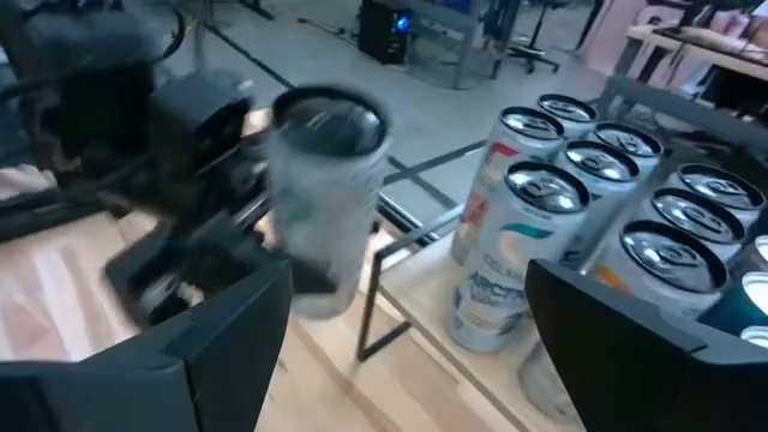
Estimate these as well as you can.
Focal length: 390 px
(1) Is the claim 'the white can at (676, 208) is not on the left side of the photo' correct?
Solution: Yes
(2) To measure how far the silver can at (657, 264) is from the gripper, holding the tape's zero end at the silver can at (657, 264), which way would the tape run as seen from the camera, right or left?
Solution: Left
